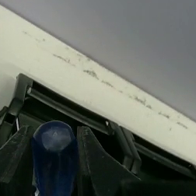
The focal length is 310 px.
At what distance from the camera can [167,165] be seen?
0.332m

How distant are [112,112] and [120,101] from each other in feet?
0.062

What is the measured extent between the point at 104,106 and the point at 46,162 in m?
0.238

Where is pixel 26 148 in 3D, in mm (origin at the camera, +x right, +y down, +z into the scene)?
(-28, 20, 115)

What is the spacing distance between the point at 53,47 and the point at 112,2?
3.77 inches

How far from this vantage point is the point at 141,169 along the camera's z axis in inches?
12.98

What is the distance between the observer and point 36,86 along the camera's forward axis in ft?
0.937

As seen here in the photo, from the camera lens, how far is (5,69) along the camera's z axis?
31.0cm

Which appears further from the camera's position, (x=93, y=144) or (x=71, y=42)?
(x=71, y=42)

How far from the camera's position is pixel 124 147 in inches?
11.16

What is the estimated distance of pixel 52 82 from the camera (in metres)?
0.333

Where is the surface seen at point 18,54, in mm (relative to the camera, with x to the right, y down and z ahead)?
(-85, -46, 321)

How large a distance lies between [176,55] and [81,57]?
107mm

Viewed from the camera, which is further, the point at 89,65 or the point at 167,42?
the point at 89,65

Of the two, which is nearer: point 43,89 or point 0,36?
point 43,89

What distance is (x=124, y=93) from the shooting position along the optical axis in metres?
0.378

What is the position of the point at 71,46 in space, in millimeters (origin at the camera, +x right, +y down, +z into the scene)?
(-32, -61, 357)

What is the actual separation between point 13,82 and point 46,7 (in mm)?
86

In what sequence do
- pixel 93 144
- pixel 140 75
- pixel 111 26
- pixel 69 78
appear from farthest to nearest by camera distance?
pixel 140 75, pixel 69 78, pixel 111 26, pixel 93 144

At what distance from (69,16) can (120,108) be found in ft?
0.408

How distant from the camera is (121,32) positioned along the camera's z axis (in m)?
0.312

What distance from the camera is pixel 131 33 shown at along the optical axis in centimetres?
30.9

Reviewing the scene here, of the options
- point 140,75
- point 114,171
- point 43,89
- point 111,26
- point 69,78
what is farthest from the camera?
point 140,75
